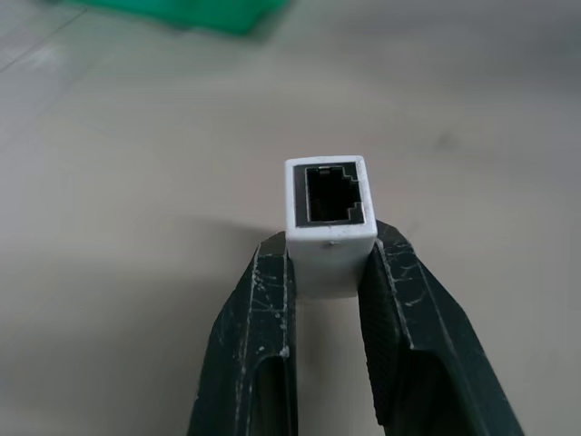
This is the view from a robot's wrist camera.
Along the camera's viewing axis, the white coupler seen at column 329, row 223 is 76 mm out.
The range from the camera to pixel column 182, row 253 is 116 mm.
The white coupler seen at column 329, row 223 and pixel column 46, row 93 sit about 173 mm from each other.
